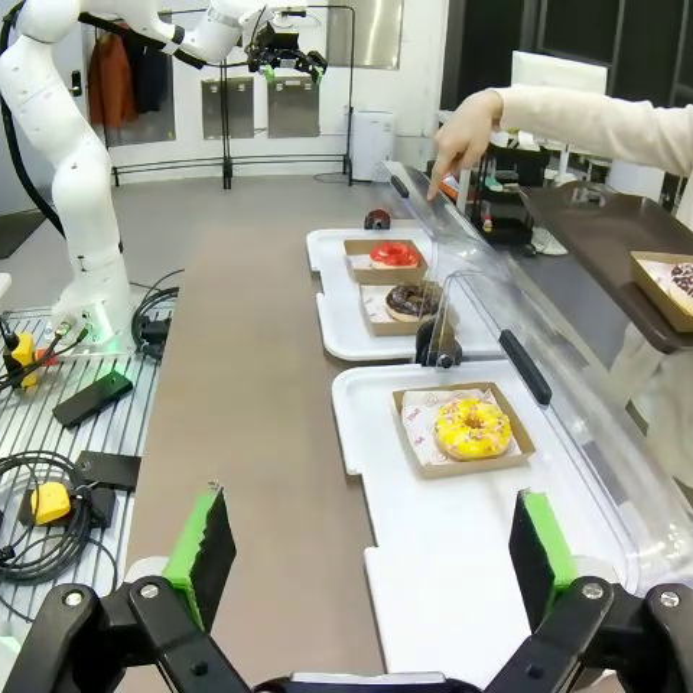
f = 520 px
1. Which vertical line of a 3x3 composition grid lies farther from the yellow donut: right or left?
left
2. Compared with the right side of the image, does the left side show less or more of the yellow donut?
less
